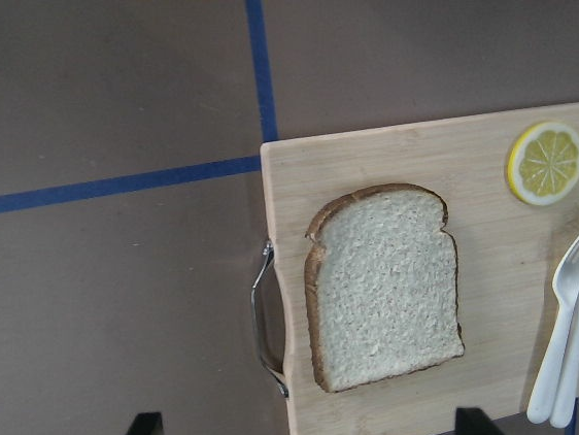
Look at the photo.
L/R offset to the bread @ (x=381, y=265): 6 centimeters right
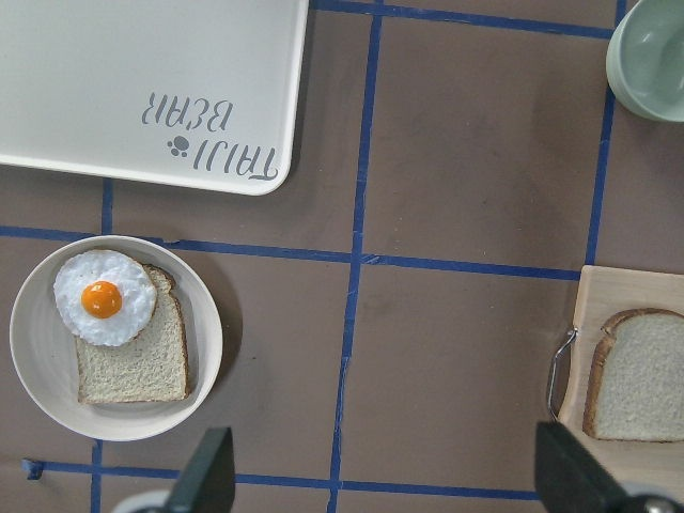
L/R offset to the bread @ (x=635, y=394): 28 centimeters right
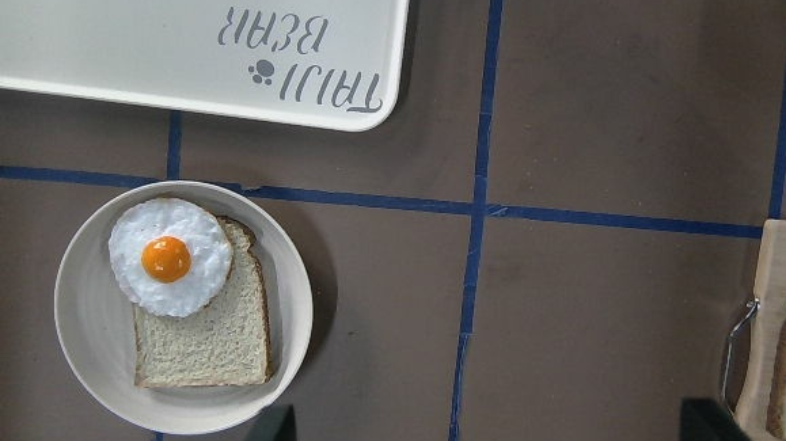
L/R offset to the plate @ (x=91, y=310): 29 centimeters left
